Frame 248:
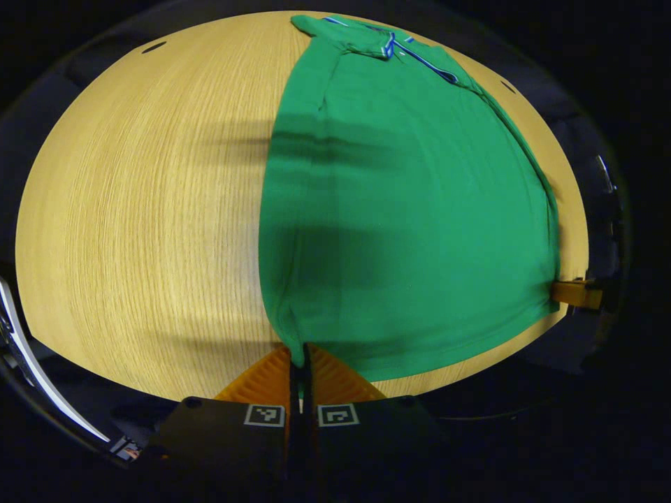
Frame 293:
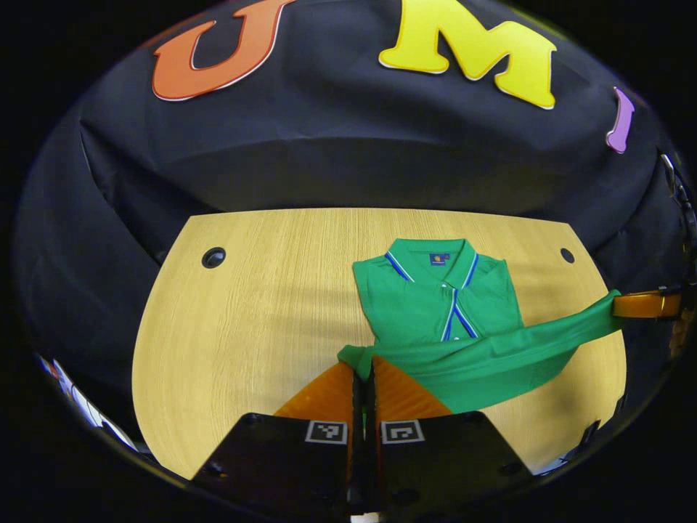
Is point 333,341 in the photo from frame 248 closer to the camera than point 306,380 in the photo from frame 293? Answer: Yes
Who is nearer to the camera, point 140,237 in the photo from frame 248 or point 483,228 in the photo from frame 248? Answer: Point 140,237 in the photo from frame 248
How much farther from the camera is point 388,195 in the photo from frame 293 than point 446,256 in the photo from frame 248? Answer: 0.231 metres
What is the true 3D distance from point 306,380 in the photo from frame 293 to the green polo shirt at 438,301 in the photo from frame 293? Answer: Approx. 0.236 metres
